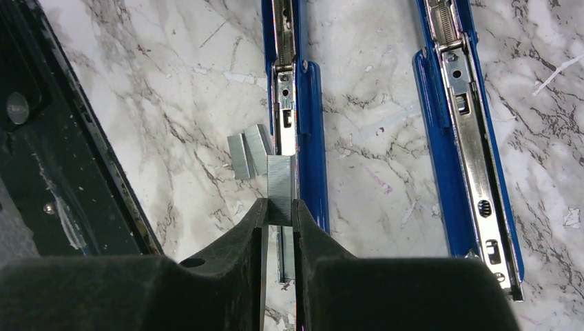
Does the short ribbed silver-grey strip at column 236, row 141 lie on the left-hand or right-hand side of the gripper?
Left.

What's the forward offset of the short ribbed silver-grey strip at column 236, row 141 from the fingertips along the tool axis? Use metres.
0.073 metres.

